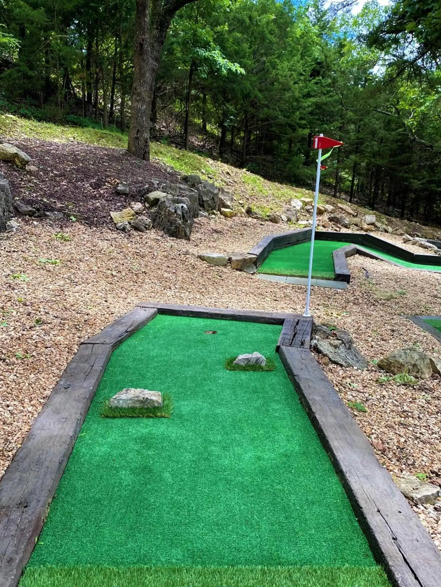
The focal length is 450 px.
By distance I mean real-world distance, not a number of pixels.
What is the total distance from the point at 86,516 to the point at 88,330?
2120 mm

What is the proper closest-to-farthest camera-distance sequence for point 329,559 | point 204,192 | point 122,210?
point 329,559 → point 122,210 → point 204,192

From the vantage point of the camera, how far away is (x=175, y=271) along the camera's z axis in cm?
606

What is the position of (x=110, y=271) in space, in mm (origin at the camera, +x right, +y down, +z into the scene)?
(-1346, -265, 5514)

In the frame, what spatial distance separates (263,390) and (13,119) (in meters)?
10.0

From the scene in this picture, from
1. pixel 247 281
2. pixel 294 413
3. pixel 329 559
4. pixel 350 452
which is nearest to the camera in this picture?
pixel 329 559

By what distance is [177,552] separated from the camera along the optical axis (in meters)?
1.56

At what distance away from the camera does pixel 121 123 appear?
1486 cm

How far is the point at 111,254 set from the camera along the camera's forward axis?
604 cm

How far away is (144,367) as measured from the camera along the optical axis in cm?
317

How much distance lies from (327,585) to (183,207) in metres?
6.94

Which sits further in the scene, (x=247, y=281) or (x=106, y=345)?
(x=247, y=281)

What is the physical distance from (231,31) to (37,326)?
1574cm

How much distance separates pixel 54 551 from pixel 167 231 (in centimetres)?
633

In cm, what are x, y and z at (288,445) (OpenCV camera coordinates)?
(35, 80, 229)

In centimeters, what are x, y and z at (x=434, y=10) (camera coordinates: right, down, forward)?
(211, -279, 456)

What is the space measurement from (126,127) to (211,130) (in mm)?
6418

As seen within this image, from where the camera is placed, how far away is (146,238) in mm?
7041

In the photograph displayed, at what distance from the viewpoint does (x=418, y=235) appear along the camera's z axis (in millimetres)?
15437

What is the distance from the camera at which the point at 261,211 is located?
12.6 meters

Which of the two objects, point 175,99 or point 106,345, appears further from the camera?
point 175,99

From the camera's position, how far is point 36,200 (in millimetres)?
6689

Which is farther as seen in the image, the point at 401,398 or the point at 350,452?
the point at 401,398
